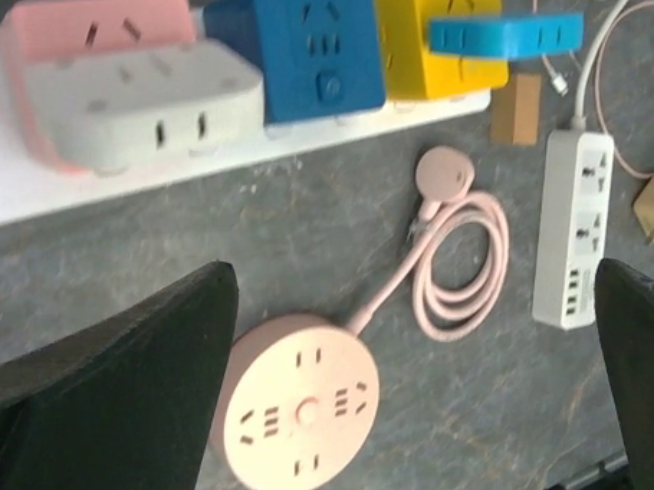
Suppose the white adapter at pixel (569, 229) gets bumped leftward in the photo. Does that move it toward the centre? Answer: yes
Would shifting the gripper to the right, as the camera sees it, shrink its sideways misalignment with the white adapter? Answer: yes
